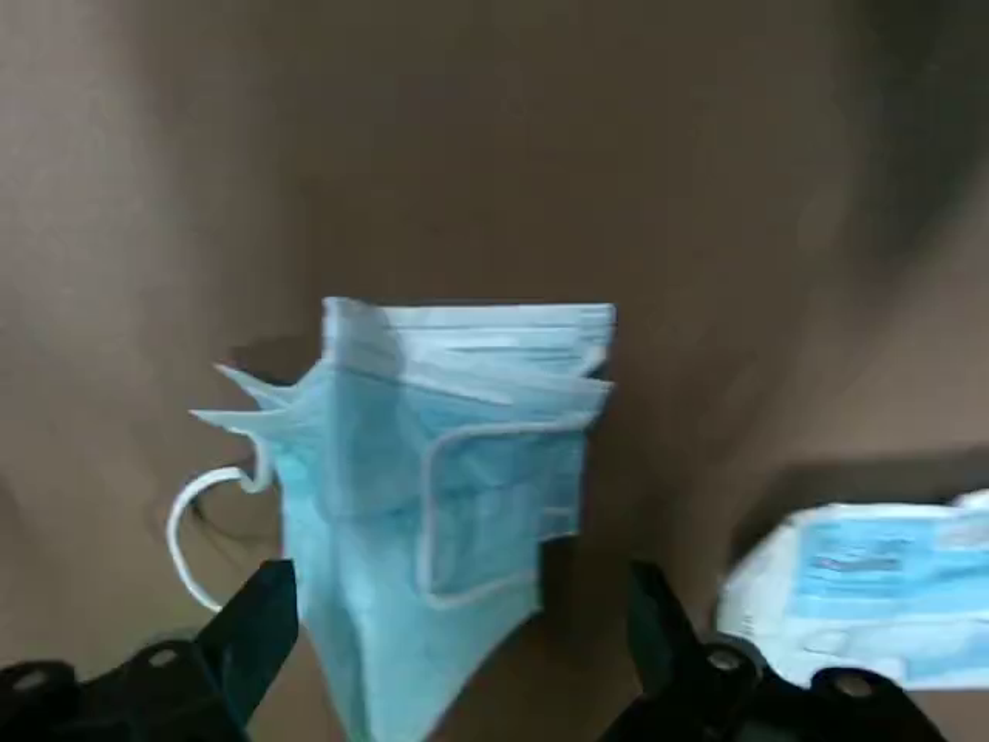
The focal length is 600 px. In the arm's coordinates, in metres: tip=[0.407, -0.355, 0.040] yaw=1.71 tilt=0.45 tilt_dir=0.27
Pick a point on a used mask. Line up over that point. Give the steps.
Used mask: pixel (441, 464)
Going straight down, the gripper lands at: (464, 493)
Offset right in the image ≈ -0.006 m
Offset up in the image ≈ 0.011 m
Image right, in the arm's axes = (cos(yaw), sin(yaw)) = (cos(1.71), sin(1.71)) = (-0.139, 0.990)
Image up, in the arm's axes = (-sin(yaw), cos(yaw)) = (-0.990, -0.139)
Move = offset right × image right + offset up × image up = -0.006 × (-0.139, 0.990) + 0.011 × (-0.990, -0.139) = (-0.010, -0.007) m
Goal = tip + move = (0.407, -0.355) + (-0.010, -0.007) = (0.397, -0.362) m
Distance to move = √((-0.010)² + (-0.007)²) = 0.012 m
Lined up before moving (within 0.02 m)? 0.012 < 0.02, so yes
